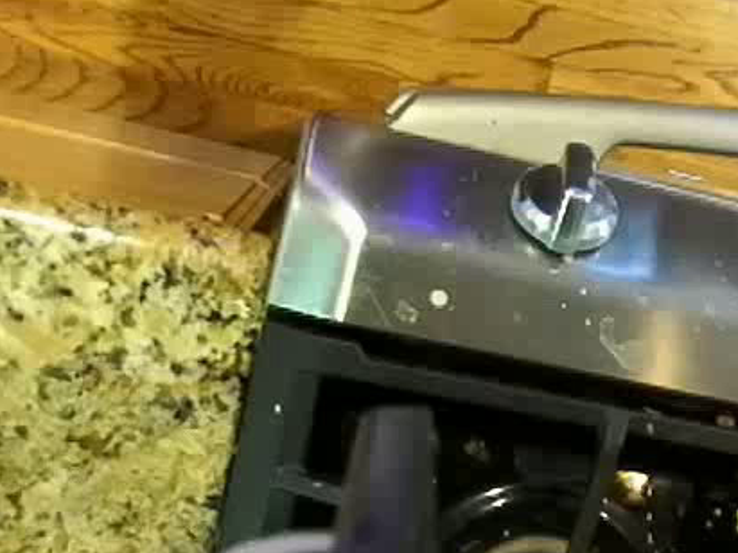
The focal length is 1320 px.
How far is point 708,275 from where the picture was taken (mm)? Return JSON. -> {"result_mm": 612}
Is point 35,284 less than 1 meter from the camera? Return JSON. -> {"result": true}
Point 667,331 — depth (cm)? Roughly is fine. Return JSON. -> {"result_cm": 60}
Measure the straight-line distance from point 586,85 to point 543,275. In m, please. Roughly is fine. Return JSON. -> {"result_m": 0.97}
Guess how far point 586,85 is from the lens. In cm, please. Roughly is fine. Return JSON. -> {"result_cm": 153}
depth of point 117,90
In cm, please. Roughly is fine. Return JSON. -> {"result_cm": 154}
